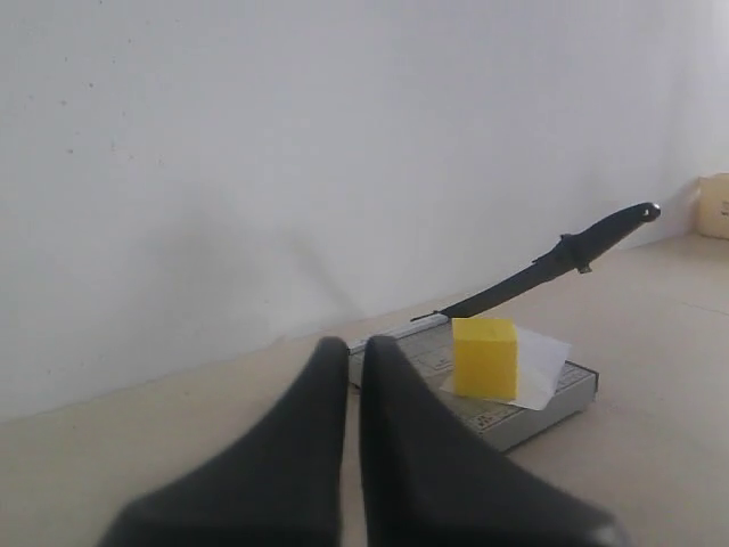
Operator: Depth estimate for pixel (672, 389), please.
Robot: 62.7 centimeters
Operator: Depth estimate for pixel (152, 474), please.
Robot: 51.1 centimeters
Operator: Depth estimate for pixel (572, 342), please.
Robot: 75.7 centimeters
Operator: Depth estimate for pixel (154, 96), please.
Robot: 62.2 centimeters
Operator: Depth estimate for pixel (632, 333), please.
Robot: 78.0 centimeters
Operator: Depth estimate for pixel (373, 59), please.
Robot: 76.2 centimeters
